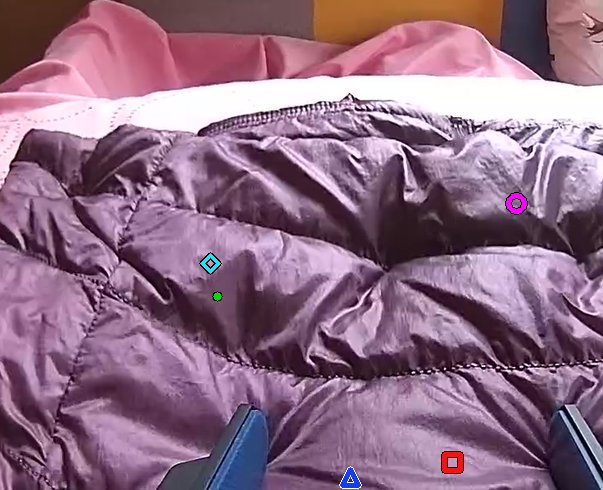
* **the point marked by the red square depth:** 106 mm.
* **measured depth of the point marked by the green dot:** 155 mm.
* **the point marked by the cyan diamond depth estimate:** 164 mm.
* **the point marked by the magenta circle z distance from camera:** 171 mm.
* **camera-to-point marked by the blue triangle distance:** 107 mm.
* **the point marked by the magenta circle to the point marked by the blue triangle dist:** 114 mm.
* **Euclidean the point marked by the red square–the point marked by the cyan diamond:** 96 mm.
